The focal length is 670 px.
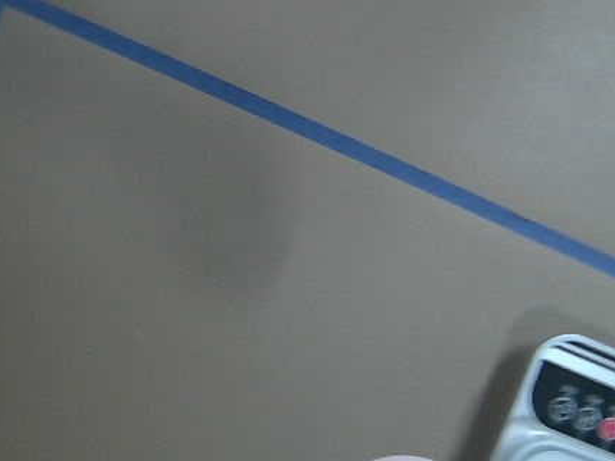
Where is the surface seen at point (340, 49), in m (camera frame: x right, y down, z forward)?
(0.017, -0.096, 0.368)

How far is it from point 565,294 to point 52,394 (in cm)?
28.1

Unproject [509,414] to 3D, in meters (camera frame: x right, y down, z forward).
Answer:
(0.111, 0.101, 0.368)

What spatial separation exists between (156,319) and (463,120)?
0.645ft

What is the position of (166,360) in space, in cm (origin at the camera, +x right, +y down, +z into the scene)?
(-7.4, 6.9, 34.6)

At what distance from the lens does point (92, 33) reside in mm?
352

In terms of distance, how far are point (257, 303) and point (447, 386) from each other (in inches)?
4.47

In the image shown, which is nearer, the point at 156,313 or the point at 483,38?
the point at 156,313

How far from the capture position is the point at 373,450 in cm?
35.8

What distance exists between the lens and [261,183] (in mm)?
358

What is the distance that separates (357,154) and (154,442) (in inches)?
7.38

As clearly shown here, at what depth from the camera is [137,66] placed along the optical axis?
35.4cm

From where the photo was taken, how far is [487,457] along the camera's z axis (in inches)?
14.37

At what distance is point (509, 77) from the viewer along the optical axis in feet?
1.243

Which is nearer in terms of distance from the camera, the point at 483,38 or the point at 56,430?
the point at 56,430

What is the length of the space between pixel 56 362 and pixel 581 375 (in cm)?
27.5

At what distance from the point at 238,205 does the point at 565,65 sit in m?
0.195

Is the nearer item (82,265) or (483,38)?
(82,265)

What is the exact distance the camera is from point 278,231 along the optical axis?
14.09 inches

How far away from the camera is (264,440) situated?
350 mm

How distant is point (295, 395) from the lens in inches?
13.92
